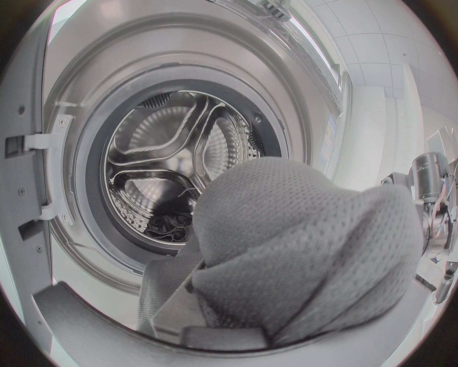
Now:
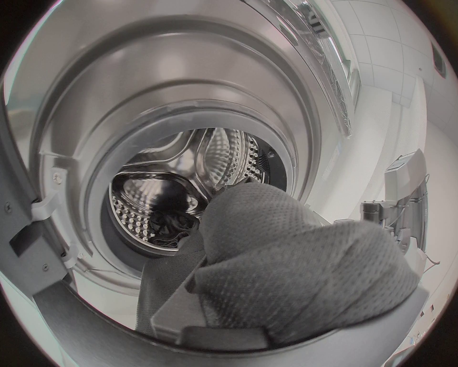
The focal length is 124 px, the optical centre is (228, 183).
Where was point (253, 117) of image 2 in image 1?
[230, 74]
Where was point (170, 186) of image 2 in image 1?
[170, 189]
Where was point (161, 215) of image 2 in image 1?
[160, 217]
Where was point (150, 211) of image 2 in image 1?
[150, 215]
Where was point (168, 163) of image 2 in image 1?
[168, 161]
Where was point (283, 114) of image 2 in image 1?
[261, 78]
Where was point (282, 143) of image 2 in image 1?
[264, 100]
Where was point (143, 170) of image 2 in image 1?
[144, 168]
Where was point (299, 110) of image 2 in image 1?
[276, 76]
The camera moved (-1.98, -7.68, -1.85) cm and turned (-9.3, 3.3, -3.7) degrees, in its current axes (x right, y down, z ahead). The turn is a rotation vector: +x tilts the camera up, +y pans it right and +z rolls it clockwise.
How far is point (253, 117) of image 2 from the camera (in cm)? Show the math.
Same point in image 1: (230, 74)
Lens distortion: too large to triangulate
Depth by eye: about 11.1 cm
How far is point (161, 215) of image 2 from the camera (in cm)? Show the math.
Same point in image 1: (160, 217)
Lens distortion: too large to triangulate
Depth by eye: about 40.0 cm
